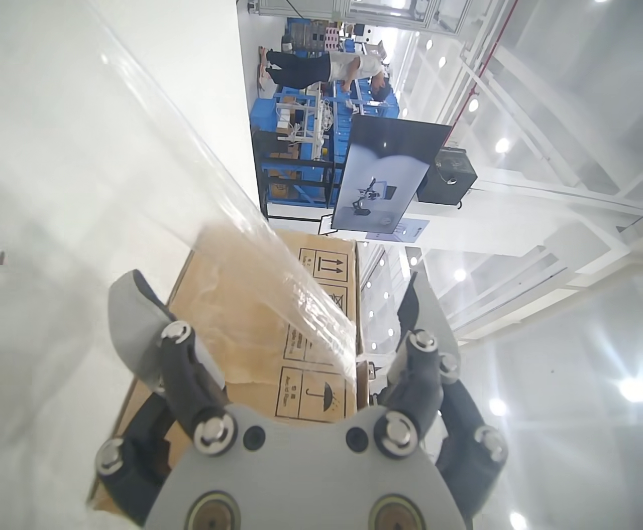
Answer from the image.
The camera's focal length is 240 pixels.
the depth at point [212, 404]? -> About 6.5 cm
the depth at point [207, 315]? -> About 19.4 cm
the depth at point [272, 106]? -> About 277.6 cm
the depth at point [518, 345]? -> About 397.2 cm
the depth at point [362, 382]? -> About 17.7 cm
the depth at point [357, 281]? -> About 22.5 cm
